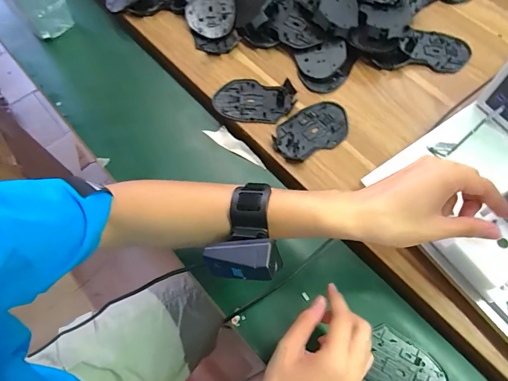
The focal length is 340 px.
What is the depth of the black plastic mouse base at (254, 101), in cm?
49.0
